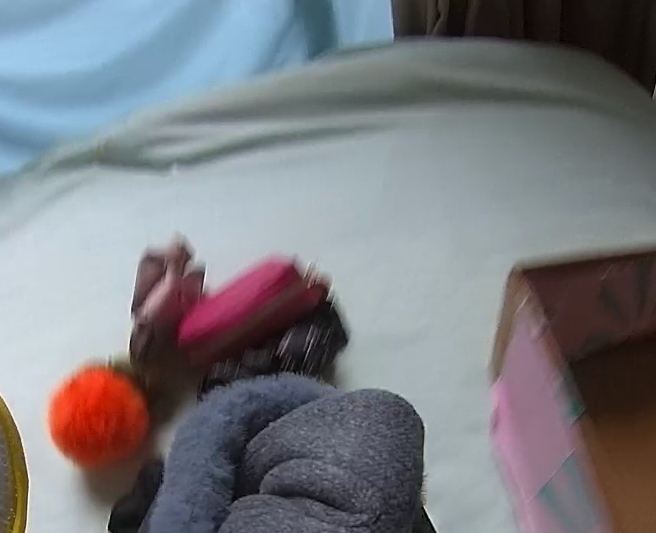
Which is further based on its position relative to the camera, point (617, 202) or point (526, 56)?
point (526, 56)

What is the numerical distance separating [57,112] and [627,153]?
921mm

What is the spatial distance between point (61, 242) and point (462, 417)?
1.421ft

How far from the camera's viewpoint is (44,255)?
1.453 feet

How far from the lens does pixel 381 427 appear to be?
3.94 inches

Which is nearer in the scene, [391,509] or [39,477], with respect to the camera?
[391,509]

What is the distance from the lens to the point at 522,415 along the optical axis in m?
0.21

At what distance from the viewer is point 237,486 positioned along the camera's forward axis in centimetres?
10.1

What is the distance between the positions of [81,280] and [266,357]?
0.772 ft

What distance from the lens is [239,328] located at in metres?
0.29

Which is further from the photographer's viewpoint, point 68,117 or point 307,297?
point 68,117

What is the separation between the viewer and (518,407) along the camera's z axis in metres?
0.22

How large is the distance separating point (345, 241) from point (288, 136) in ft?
0.59

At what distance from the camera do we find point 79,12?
0.66 meters

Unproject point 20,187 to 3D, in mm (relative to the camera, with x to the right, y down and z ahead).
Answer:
(-437, -141, 569)

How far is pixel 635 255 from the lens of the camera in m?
0.22

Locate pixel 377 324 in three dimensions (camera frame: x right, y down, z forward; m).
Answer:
(0.035, 0.040, 0.327)

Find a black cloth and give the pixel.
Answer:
[139, 509]
